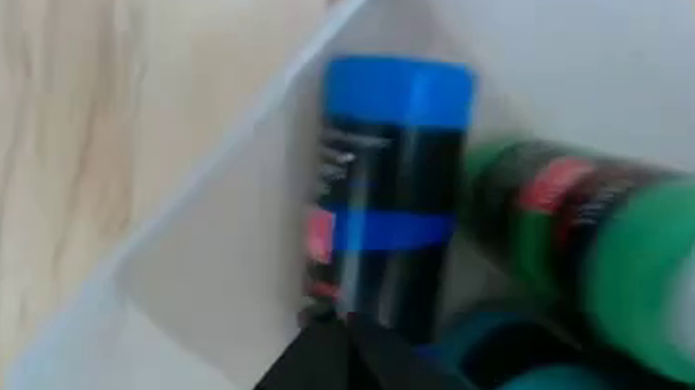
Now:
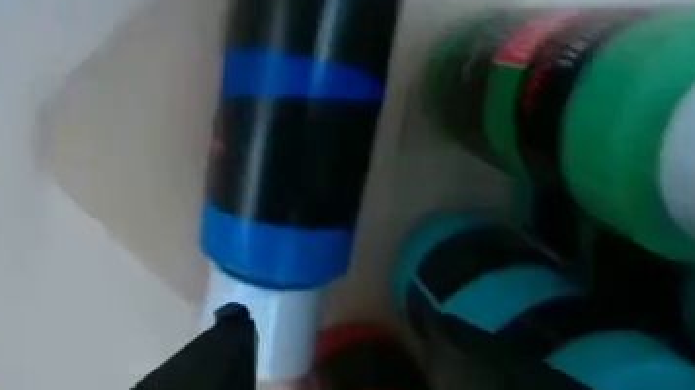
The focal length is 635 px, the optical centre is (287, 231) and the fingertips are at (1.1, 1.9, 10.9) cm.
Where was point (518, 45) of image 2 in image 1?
[541, 192]
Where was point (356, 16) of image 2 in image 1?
[426, 177]
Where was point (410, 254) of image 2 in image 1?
[446, 350]
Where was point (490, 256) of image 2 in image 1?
[530, 356]
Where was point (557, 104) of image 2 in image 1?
[577, 254]
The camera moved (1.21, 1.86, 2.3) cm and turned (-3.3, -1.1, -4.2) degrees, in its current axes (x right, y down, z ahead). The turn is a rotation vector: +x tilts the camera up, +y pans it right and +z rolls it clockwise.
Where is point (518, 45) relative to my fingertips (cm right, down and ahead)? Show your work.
In image 1: (541, 192)
Lens distortion: small
Corrected for the turn = (541, 192) rotated by (3.3, 1.1, 4.2) degrees = (560, 174)
Parallax in y = 174 - 45 = 129 px
Pixels from centre = 174 - 231 = -57 px
Depth = (focal length * move down - pixels from centre * move ahead) / parallax = (635 * 1.86 - (-57) * 2.3) / 129 = (1181.1 - (-131.1)) / 129 = 1312.2 / 129 = 10.2 cm
Right of the camera = (x - centre x) * depth / focal length = (518 - 287) * 10.2 / 635 = 3.7 cm
Down from the camera = (y - centre y) * depth / focal length = (45 - 231) * 10.2 / 635 = -3.0 cm
From the fingertips = (right, down, depth) - fingertips = (3.7, -3.0, 10.2) - (1.1, 1.9, 10.9) = (2.6, -4.9, -0.7) cm
If I closed now, would that point be between the fingertips? no
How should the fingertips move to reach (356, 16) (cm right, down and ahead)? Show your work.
In image 1: (426, 177)
Lens distortion: small
Corrected for the turn = (426, 177) rotated by (3.3, 1.1, 4.2) degrees = (445, 151)
Parallax in y = 151 - 16 = 135 px
Pixels from centre = 151 - 231 = -80 px
Depth = (focal length * move down - pixels from centre * move ahead) / parallax = (635 * 1.86 - (-80) * 2.3) / 135 = (1181.1 - (-184)) / 135 = 1365.1 / 135 = 10.1 cm
Right of the camera = (x - centre x) * depth / focal length = (356 - 287) * 10.1 / 635 = 1.1 cm
Down from the camera = (y - centre y) * depth / focal length = (16 - 231) * 10.1 / 635 = -3.4 cm
From the fingertips = (right, down, depth) - fingertips = (1.1, -3.4, 10.1) - (1.1, 1.9, 10.9) = (0.0, -5.3, -0.8) cm
If I closed now, would that point be between the fingertips? no
